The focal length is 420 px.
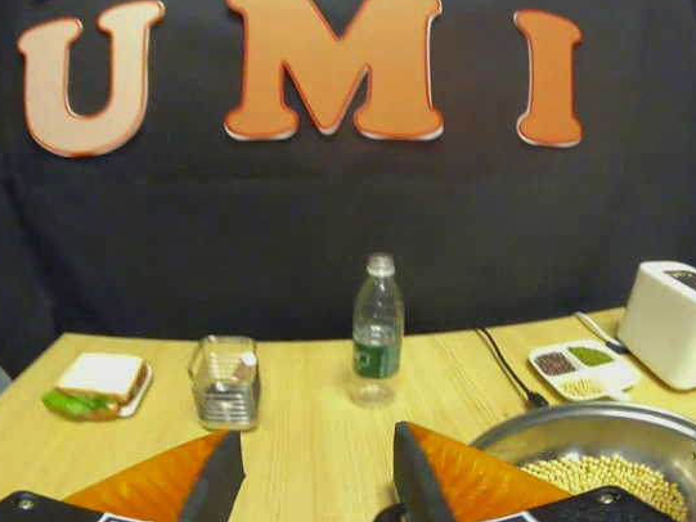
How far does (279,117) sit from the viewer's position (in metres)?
0.637

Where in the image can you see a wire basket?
(227,382)

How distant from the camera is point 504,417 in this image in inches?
18.78

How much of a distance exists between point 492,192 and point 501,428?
549mm

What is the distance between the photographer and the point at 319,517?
12.97 inches

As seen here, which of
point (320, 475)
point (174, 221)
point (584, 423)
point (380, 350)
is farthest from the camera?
point (174, 221)

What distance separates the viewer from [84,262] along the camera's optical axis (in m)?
0.704

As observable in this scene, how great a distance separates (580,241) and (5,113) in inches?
49.68

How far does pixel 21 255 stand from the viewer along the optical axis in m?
0.716

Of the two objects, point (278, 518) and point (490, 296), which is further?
point (490, 296)

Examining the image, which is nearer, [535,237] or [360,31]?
[360,31]

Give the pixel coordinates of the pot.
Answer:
[646, 444]

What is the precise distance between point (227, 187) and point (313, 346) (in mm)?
342

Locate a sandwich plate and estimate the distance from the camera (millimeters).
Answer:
(97,386), 438 millimeters

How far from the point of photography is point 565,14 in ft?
2.023

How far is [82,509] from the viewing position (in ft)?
0.201

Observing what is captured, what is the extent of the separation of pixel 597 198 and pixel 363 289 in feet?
2.012

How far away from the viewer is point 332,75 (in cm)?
61.9

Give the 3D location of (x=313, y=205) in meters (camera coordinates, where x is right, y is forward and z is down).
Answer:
(-0.060, 0.703, -0.110)

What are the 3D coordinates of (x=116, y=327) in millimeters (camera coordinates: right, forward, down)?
(-482, 758, 167)
